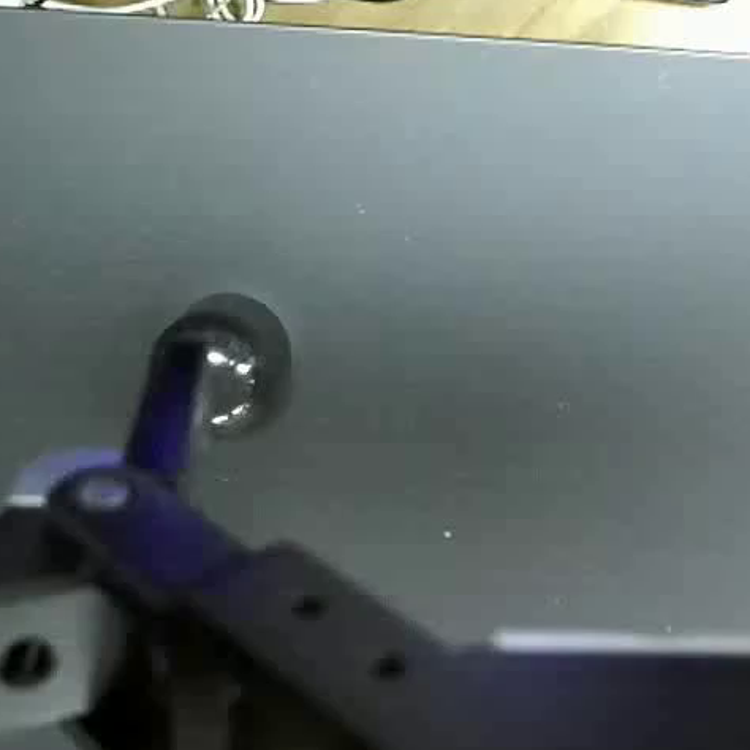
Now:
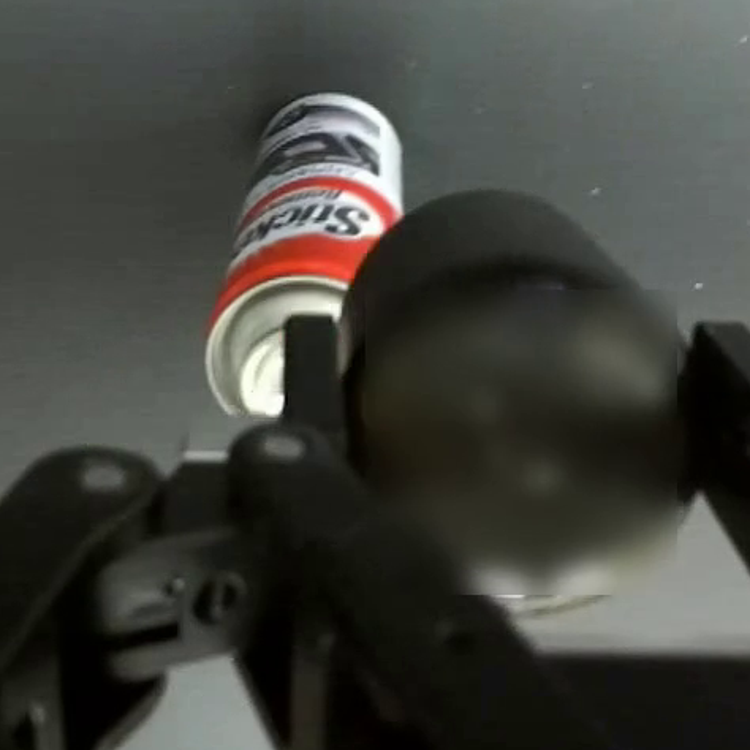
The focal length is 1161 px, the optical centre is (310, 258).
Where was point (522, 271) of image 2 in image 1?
moved
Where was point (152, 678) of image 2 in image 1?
on the gripper
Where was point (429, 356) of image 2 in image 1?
moved
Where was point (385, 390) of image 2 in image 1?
moved
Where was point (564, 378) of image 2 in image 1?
moved
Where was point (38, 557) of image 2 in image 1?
on the gripper
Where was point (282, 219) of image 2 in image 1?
out of view
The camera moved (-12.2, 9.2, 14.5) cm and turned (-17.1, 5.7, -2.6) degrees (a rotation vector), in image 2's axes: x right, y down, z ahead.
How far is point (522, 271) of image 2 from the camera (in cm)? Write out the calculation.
Same point in image 1: it moved, so can't triangulate
Depth ≈ 15.8 cm
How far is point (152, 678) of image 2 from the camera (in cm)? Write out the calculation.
Same point in image 1: it moves with the camera, so can't triangulate
Depth ≈ 11.8 cm
